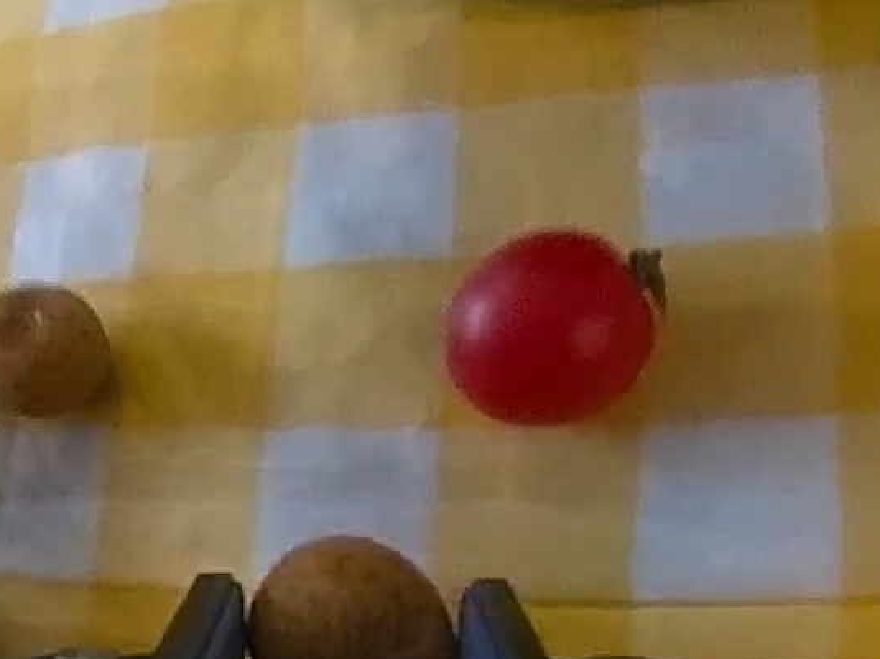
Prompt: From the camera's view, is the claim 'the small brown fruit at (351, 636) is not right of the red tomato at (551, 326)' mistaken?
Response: no

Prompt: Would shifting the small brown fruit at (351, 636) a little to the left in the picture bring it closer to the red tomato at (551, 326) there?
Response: no

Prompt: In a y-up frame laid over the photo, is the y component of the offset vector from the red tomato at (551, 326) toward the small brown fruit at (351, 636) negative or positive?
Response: negative

